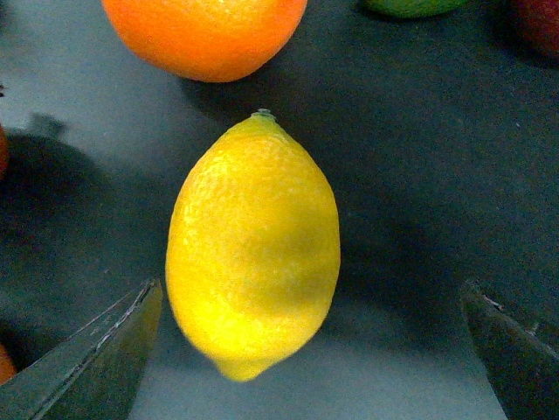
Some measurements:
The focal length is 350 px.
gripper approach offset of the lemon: 1.0 cm
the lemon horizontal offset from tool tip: left: 1.5 cm
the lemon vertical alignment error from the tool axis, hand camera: up: 0.9 cm
